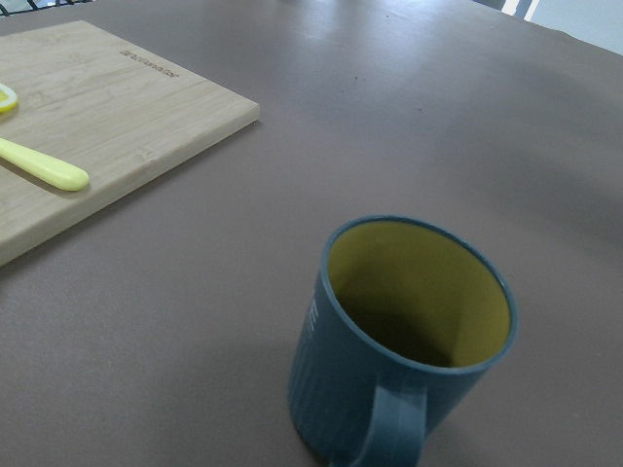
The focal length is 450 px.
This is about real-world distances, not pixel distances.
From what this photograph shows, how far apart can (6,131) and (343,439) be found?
31.3cm

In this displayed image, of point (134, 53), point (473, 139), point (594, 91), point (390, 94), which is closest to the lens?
point (134, 53)

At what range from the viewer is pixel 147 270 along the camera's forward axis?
0.280 metres

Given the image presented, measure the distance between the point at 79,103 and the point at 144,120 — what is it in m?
0.055

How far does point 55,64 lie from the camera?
1.358 ft

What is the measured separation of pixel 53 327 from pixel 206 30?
0.485 metres

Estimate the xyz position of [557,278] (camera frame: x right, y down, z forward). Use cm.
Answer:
(19.8, 3.4, 36.6)

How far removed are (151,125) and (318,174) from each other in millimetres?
147

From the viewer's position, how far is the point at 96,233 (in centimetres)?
29.4

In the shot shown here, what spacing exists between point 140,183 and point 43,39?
0.778ft

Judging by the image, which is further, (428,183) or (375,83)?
(375,83)

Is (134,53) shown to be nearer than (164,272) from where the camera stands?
No

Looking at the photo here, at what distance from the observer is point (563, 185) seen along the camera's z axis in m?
0.495

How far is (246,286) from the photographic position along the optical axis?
0.948 feet

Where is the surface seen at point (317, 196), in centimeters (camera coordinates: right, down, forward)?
(0.5, -3.4, 38.1)

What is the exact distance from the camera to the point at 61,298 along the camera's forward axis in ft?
0.830

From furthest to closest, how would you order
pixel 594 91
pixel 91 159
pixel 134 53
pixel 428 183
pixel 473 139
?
pixel 594 91, pixel 473 139, pixel 134 53, pixel 428 183, pixel 91 159

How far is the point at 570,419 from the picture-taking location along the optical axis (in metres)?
0.267

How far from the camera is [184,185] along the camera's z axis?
1.153ft

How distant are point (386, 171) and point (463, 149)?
126mm

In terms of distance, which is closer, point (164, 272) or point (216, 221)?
point (164, 272)

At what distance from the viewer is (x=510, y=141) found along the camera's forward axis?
550 mm

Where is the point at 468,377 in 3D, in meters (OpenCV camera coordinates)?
(0.055, 0.050, 0.158)
